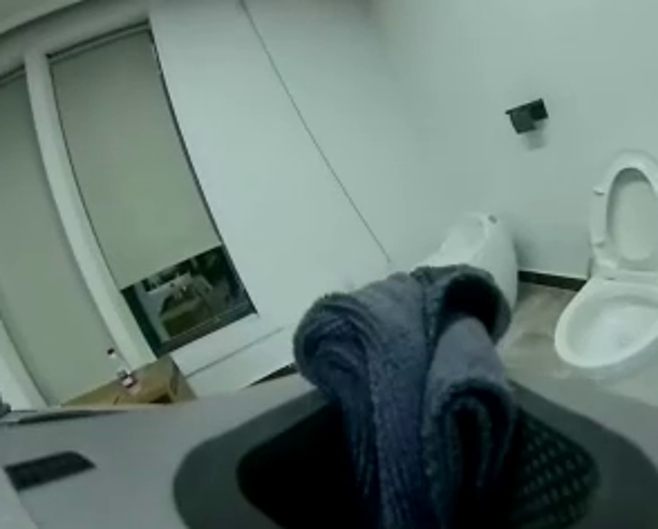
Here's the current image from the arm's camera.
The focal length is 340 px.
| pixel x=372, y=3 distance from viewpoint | 2.07 m |
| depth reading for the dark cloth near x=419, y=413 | 0.09 m |
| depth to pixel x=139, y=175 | 2.08 m |
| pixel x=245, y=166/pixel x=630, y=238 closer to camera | pixel x=630, y=238 |
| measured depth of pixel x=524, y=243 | 1.82 m |
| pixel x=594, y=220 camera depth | 0.98 m |
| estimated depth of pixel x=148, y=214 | 2.12 m |
